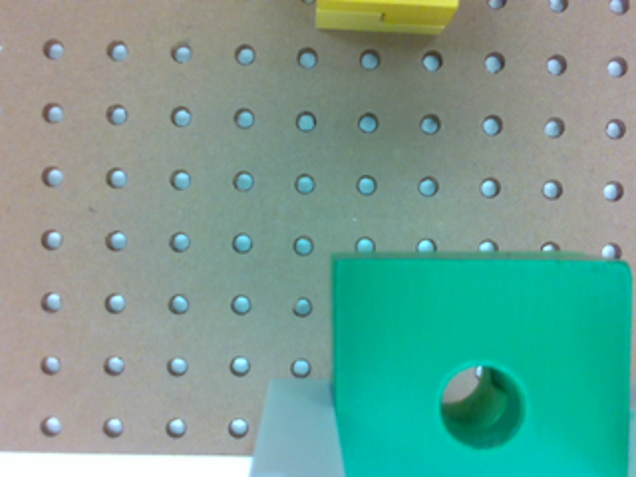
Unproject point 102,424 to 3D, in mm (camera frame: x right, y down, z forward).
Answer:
(-88, 76, 249)

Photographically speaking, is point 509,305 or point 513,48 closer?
point 509,305

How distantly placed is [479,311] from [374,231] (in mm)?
136

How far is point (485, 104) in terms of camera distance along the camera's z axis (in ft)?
0.819

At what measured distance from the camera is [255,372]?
25.0 centimetres

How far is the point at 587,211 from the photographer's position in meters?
0.252

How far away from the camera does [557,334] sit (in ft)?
0.376

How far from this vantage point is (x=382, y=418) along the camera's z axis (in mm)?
115

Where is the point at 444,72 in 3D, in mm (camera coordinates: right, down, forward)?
(51, -67, 249)

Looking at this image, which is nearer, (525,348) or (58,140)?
(525,348)

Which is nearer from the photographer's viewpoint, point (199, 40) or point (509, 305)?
point (509, 305)

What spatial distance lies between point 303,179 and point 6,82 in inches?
4.87

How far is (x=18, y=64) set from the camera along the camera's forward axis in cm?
24.4

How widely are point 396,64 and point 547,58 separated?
62 millimetres

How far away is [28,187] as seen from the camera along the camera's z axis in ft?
0.806

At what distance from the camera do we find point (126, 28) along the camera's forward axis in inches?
9.64

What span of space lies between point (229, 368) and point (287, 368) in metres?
0.024

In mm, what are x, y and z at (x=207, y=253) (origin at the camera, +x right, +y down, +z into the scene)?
(-46, 7, 248)

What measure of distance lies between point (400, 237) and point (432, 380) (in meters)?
0.139

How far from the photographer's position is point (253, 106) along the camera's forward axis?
0.810 ft

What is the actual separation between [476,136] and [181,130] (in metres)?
0.119
